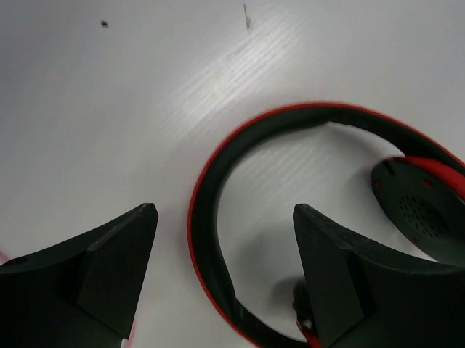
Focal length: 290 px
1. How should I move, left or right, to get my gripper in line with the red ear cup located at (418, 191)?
right
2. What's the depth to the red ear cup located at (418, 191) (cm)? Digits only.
17.4
